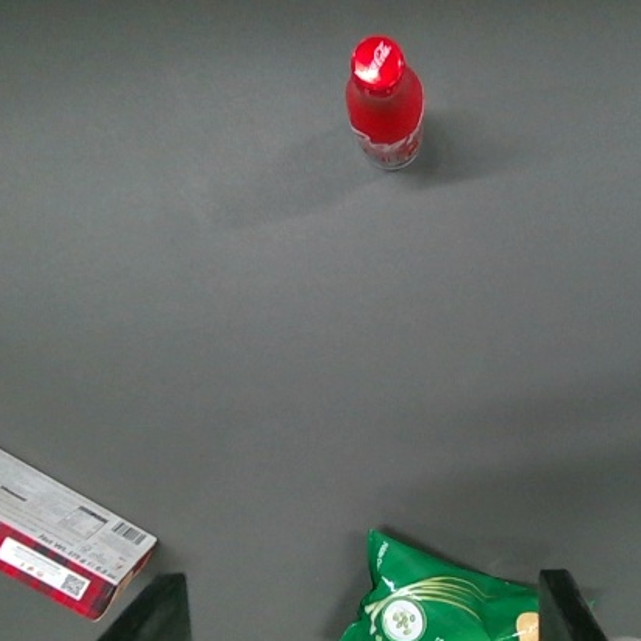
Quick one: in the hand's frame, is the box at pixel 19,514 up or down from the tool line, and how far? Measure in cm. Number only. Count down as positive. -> 10.8
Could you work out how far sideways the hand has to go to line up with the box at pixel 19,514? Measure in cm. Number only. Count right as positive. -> -29.6
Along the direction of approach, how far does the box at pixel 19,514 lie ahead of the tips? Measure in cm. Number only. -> 30.7
